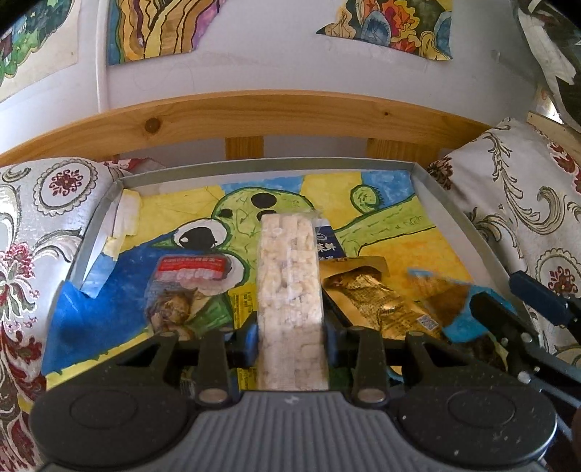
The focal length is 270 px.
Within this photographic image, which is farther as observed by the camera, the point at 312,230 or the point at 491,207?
the point at 491,207

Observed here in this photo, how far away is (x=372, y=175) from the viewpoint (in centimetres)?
29.5

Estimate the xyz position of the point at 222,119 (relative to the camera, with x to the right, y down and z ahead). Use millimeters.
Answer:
(-79, -149, 269)

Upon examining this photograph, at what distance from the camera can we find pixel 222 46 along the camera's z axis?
0.874ft

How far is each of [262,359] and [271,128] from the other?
0.256 m

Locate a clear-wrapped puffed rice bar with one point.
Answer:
[289,283]

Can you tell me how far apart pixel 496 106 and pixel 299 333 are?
592 millimetres

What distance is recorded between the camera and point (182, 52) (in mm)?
257

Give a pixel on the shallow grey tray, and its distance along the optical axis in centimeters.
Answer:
(429, 182), 27.5 centimeters

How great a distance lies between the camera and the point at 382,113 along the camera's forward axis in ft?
0.973

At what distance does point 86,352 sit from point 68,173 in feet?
0.572

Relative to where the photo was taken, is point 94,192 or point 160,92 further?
point 160,92

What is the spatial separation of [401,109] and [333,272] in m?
0.257

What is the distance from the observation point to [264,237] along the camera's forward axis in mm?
149

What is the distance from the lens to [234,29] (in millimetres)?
255

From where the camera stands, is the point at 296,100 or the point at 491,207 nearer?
the point at 491,207

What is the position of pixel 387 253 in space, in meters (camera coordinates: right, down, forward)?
(0.086, 0.001, 0.234)

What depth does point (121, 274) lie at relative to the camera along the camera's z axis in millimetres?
197

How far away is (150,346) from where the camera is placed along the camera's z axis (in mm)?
80
